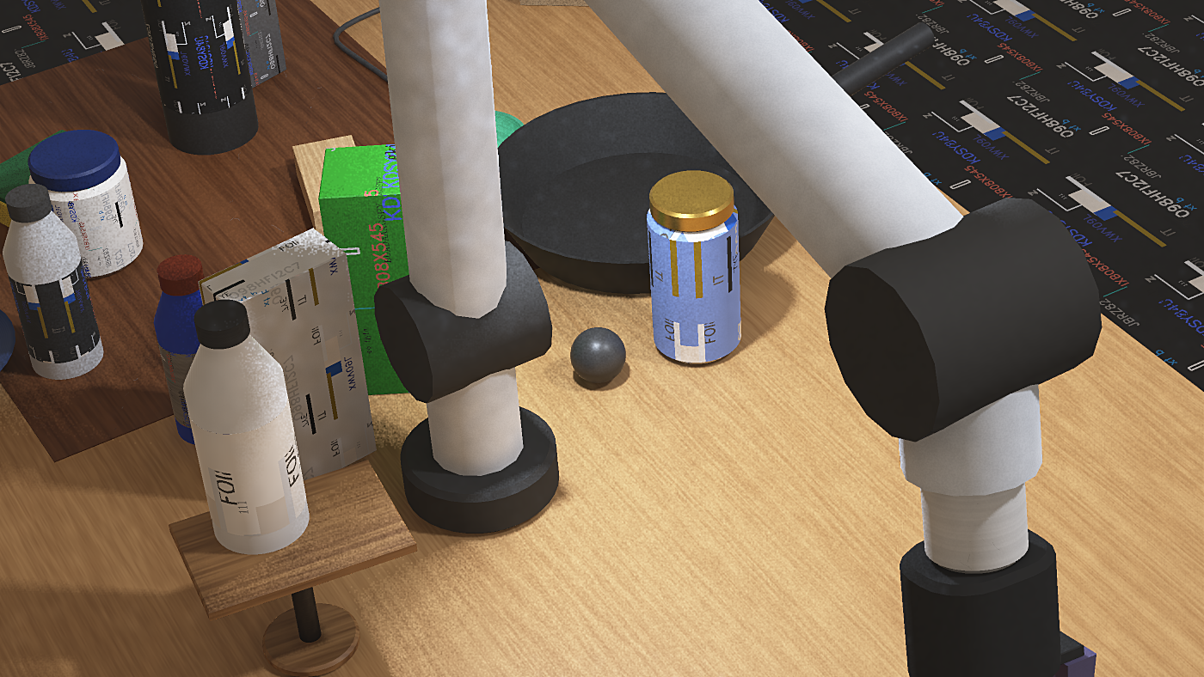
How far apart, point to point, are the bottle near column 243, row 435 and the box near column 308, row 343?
0.19 m

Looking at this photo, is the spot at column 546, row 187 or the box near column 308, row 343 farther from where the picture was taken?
The spot at column 546, row 187

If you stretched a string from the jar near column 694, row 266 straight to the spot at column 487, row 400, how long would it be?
0.20 m

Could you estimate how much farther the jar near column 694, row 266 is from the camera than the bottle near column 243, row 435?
0.27 m

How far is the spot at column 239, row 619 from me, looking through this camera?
1.45 m

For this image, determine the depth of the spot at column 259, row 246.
1.78 m

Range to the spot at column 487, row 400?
1.46 m

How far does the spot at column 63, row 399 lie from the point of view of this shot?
1.64 m

